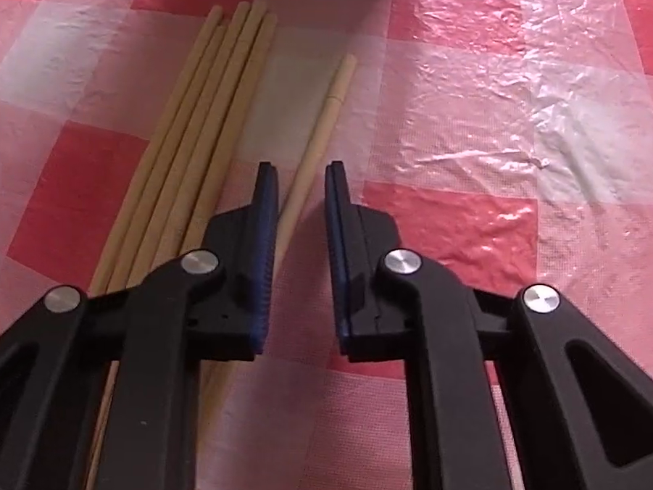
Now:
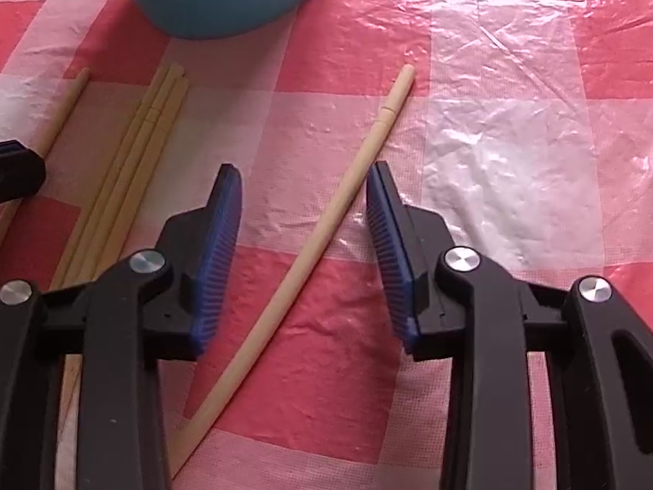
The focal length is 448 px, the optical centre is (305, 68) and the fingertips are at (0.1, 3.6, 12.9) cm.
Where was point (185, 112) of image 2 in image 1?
[277, 51]
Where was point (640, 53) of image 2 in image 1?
out of view
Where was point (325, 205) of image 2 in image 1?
[454, 146]
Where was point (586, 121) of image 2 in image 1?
[647, 91]
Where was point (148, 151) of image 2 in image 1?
[242, 86]
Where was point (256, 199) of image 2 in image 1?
[387, 139]
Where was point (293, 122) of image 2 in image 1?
[411, 68]
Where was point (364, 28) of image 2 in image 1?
out of view
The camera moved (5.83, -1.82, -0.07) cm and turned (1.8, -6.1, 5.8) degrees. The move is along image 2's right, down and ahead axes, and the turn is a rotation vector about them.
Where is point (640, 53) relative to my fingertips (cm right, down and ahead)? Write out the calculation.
In image 1: out of view, so can't triangulate
Depth by eye ≈ 13.2 cm
Right of the camera ≈ 12.5 cm
Down from the camera ≈ -0.6 cm
From the fingertips = (right, down, depth) − fingertips = (12.5, -0.6, 13.2) − (0.1, 3.6, 12.9) = (12.4, -4.2, 0.3) cm
Between the fingers? no
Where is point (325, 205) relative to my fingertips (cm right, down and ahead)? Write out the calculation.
In image 1: (454, 146)
Lens distortion: small
Without the rotation = (454, 146) rotated by (-1.8, 6.1, -5.8) degrees = (518, 146)
Shift in x = 518 − 325 = 193 px
Pixels from centre = 518 − 305 = 213 px
Depth = (focal length × move right − pixels from centre × move ahead) / shift = (448 × 5.83 − 213 × (-0.07)) / 193 = (2611.84 − (-14.91)) / 193 = 2626.75 / 193 = 13.6 cm
Right of the camera = (x − centre x) × depth / focal length = (325 − 305) × 13.6 / 448 = 0.6 cm
Down from the camera = (y − centre y) × depth / focal length = (205 − 68) × 13.6 / 448 = 4.2 cm
From the fingertips = (right, down, depth) − fingertips = (0.6, 4.2, 13.6) − (0.1, 3.6, 12.9) = (0.5, 0.6, 0.7) cm
Between the fingers? yes
